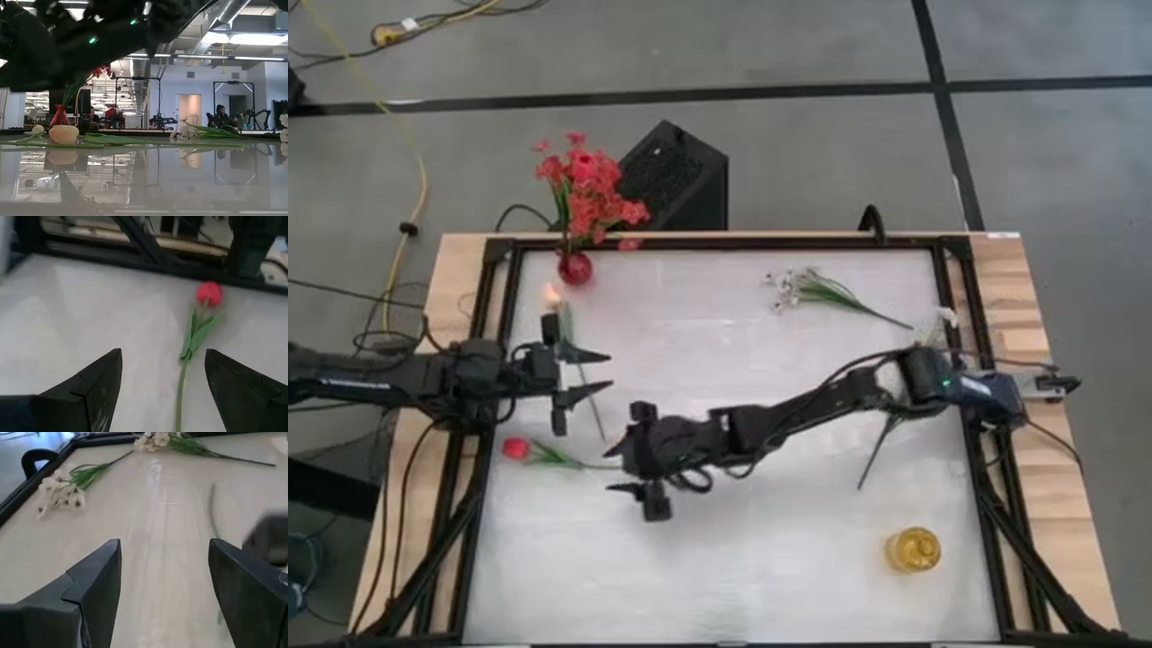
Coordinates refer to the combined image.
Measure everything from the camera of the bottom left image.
the loose green stem at x=211, y=505 left/right of gripper ... Right.
depth reading for the loose green stem at x=211, y=505 ... 42.9 cm.
